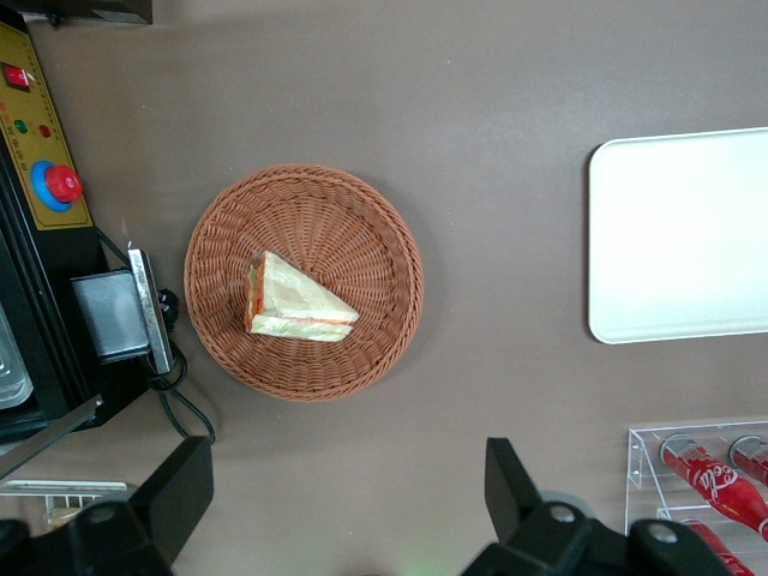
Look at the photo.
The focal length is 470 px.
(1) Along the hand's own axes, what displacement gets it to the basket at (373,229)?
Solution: 2 millimeters left, 62 millimeters up, 443 millimeters forward.
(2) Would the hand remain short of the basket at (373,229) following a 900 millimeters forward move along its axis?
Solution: No.
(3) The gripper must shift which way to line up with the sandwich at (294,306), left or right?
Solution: Left.
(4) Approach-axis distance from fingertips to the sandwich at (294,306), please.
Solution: Around 360 millimeters.
